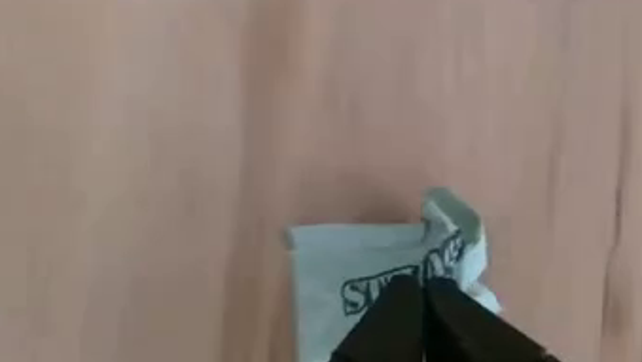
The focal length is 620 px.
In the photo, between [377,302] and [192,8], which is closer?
[377,302]

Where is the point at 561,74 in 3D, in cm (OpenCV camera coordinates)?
(5.1, -2.2, 12.5)

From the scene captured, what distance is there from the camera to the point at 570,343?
0.116 metres

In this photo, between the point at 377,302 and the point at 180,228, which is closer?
the point at 377,302

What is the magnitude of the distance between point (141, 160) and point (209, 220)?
2.1cm

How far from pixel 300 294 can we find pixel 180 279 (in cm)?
2.7

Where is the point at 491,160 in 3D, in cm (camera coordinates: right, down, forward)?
(3.5, -0.4, 12.5)

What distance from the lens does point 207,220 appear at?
0.133 metres

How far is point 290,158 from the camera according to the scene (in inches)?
5.19

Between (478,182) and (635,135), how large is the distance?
0.110ft

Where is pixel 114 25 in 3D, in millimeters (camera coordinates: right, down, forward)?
(-47, -35, 144)

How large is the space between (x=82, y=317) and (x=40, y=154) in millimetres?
38

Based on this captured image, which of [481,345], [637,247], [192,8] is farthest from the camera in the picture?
[192,8]

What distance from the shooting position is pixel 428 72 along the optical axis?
0.130 meters

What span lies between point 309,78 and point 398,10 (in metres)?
0.024

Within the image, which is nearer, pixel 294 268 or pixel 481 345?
pixel 481 345

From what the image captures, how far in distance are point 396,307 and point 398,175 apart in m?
0.043

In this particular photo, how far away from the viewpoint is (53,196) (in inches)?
5.50

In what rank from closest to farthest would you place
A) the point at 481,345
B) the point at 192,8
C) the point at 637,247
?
the point at 481,345 → the point at 637,247 → the point at 192,8

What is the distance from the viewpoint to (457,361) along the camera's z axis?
2.99 inches

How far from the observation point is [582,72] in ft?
0.408

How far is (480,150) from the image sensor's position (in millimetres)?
125

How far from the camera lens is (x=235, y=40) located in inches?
5.44
